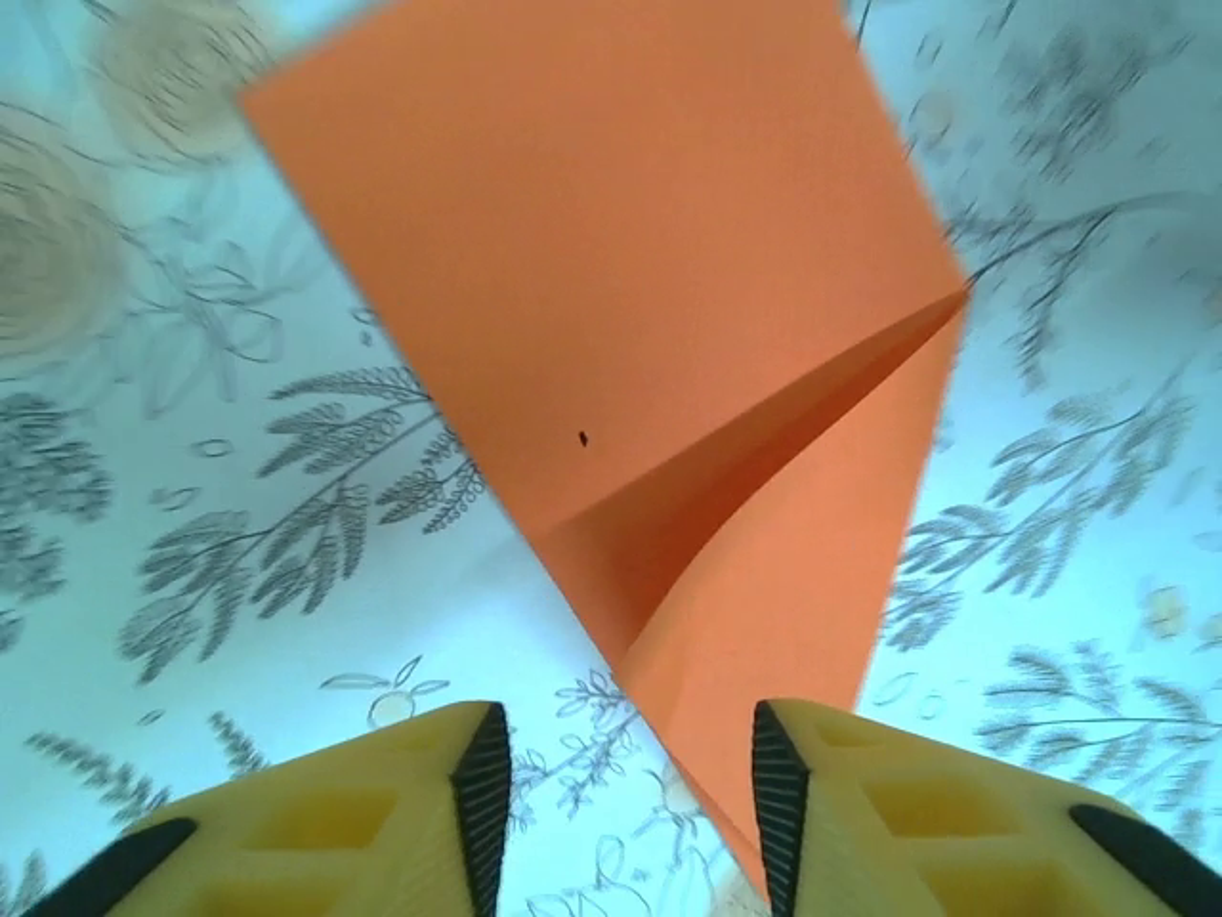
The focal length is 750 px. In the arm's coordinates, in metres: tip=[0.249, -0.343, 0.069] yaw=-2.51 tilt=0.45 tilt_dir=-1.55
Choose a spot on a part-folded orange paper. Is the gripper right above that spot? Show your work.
Part-folded orange paper: at (634, 224)
Going straight down, the gripper lands at: (556, 612)
Gap right in the image ~ 0.016 m
Gap up in the image ~ 0.075 m
Image right, in the arm's axes = (cos(yaw), sin(yaw)) = (cos(-2.51), sin(-2.51)) = (-0.807, -0.590)
Image up, in the arm's axes = (-sin(yaw), cos(yaw)) = (0.590, -0.807)
Move = gap right * image right + gap up * image up = 0.016 * (-0.807, -0.590) + 0.075 * (0.590, -0.807) = (0.031, -0.070) m
Goal = tip + move = (0.249, -0.343) + (0.031, -0.070) = (0.280, -0.413) m
Distance to move = sqrt(0.031**2 + (-0.070)**2) = 0.077 m
Lined up (within 0.02 m)? 0.077 >= 0.02, so no
